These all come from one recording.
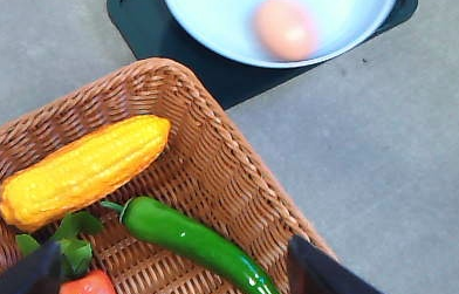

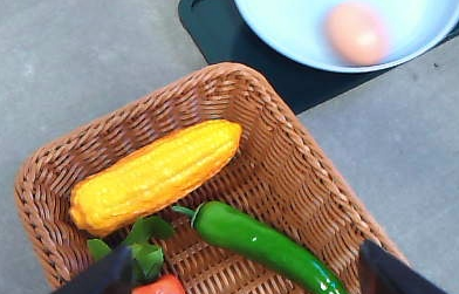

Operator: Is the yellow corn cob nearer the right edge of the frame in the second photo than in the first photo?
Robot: Yes.
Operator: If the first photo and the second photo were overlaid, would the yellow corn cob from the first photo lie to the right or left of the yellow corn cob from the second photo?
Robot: Left.
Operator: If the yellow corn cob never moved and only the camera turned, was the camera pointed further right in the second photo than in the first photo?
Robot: No.
